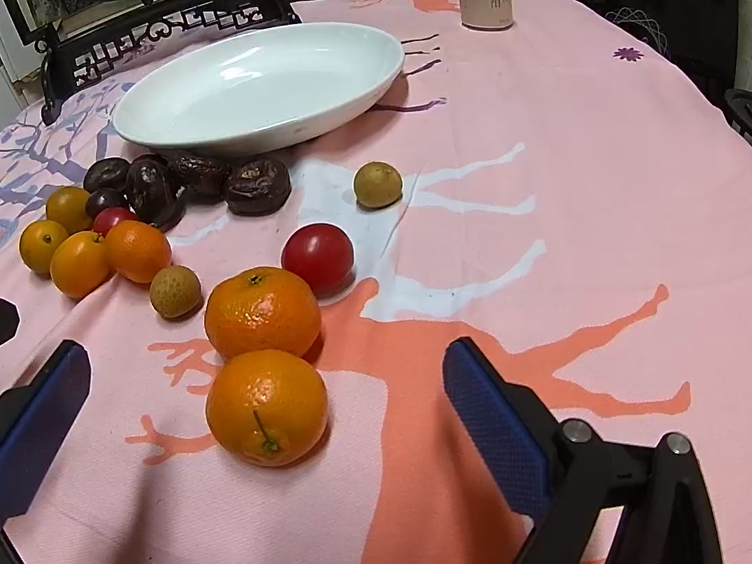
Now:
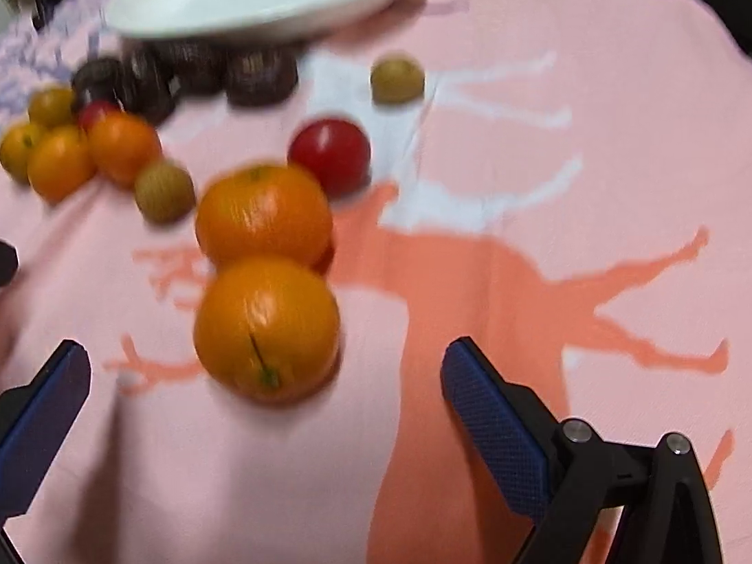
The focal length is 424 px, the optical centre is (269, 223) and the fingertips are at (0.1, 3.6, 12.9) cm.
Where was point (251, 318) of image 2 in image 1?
[253, 396]
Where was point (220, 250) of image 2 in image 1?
[226, 343]
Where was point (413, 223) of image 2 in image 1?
[391, 315]
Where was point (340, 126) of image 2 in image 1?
[326, 235]
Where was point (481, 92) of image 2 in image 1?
[454, 188]
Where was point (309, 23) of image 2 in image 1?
[300, 130]
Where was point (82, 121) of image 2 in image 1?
[97, 223]
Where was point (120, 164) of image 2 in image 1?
[134, 266]
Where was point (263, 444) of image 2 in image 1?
[265, 501]
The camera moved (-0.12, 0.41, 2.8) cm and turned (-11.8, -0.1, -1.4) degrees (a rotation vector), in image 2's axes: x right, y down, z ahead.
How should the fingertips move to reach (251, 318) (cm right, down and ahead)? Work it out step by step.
Same point in image 1: (253, 396)
Lens distortion: too large to triangulate
Depth ≈ 10.6 cm
Right of the camera = (x − centre x) × depth ÷ focal length = (251 − 269) × 10.6 ÷ 424 = -0.4 cm
Down from the camera = (y − centre y) × depth ÷ focal length = (318 − 223) × 10.6 ÷ 424 = 2.4 cm
Offset = (right, down, depth) − fingertips = (-0.4, 2.4, 10.6) − (0.1, 3.6, 12.9) = (-0.5, -1.2, -2.3) cm
Between the fingers? maybe
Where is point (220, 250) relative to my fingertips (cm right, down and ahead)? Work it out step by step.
Same point in image 1: (226, 343)
Lens distortion: small
Without the rotation = (226, 343) rotated by (11.8, 0.1, 1.4) degrees = (226, 252)
Shift in x = 226 − 220 = 6 px, too small to triangulate
Depth ≈ 13.4 cm
Right of the camera = (x − centre x) × depth ÷ focal length = (220 − 269) × 13.4 ÷ 424 = -1.5 cm
Down from the camera = (y − centre y) × depth ÷ focal length = (250 − 223) × 13.4 ÷ 424 = 0.9 cm
Offset = (right, down, depth) − fingertips = (-1.5, 0.9, 13.4) − (0.1, 3.6, 12.9) = (-1.6, -2.7, 0.5) cm
Between the fingers? no
